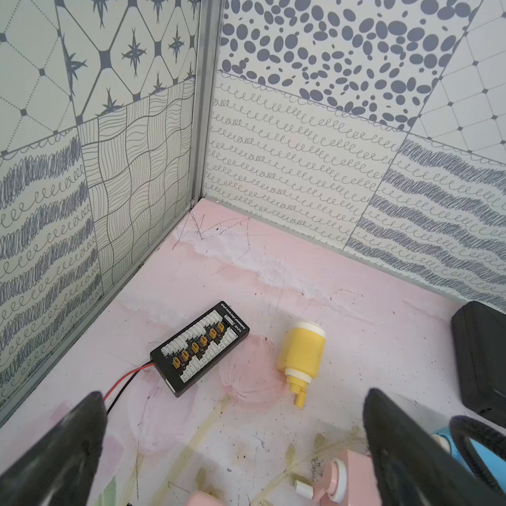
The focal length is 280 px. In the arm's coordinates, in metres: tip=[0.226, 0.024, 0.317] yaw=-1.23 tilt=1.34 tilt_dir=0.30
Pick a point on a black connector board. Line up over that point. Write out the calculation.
Black connector board: pixel (198, 346)
Where the gripper would land: below the image
Offset right in the image: about -0.003 m
Offset up in the image: about 0.190 m
Image right, in the arm's axes = (cos(yaw), sin(yaw)) = (cos(-1.23), sin(-1.23)) = (0.334, -0.942)
Image up, in the arm's axes = (-sin(yaw), cos(yaw)) = (0.942, 0.334)
Move = offset right * image right + offset up * image up = -0.003 * (0.334, -0.942) + 0.190 * (0.942, 0.334) = (0.178, 0.066) m
Goal = tip + move = (0.226, 0.024) + (0.178, 0.066) = (0.404, 0.090) m
Distance to move = sqrt(0.178^2 + 0.066^2) = 0.190 m
Already lined up (within 0.02 m)? 0.190 >= 0.02, so no
